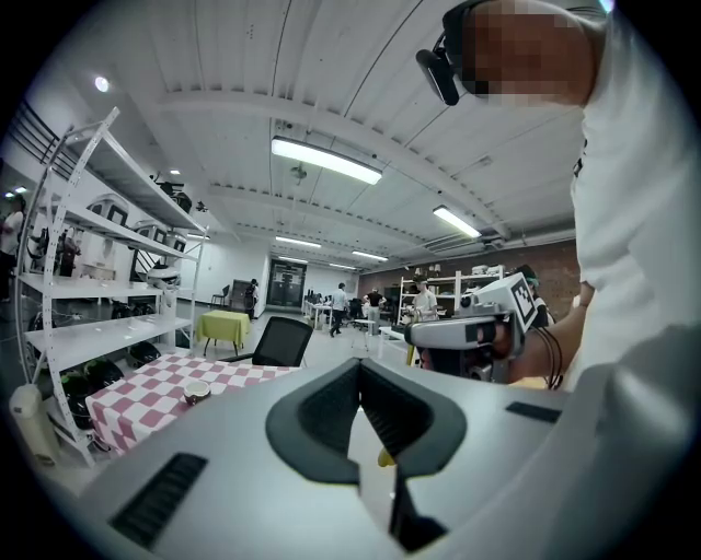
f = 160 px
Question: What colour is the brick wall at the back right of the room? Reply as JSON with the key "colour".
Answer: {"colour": "brown"}

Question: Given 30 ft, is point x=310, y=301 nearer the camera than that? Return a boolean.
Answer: True

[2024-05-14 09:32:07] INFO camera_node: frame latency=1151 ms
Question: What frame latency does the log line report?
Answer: 1151 ms

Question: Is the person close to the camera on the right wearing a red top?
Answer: No, the top that person is wearing is white.

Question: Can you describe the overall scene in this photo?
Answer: This is a wide, fisheye view of a large indoor workspace with a white ceiling and long strip lights. There are shelves on the left, tables and chairs in the middle, and several people further back. A person in a white top is close to the camera on the right, holding a gripper-like device.

